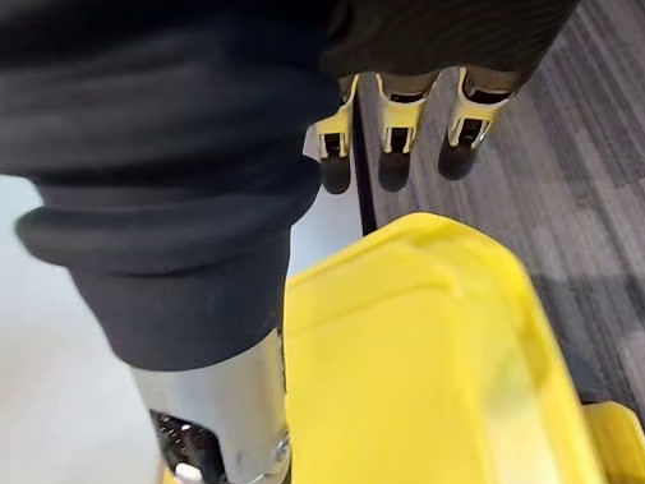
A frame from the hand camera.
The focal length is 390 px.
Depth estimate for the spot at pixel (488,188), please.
665 mm

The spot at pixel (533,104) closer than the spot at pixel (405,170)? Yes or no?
no

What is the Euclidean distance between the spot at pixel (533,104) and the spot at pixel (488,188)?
163 mm

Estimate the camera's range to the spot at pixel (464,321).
188 mm

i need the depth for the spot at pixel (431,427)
179 mm

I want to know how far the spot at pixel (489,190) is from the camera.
661 mm

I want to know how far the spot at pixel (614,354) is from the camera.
464 mm

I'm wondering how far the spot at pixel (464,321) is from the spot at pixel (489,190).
537 mm

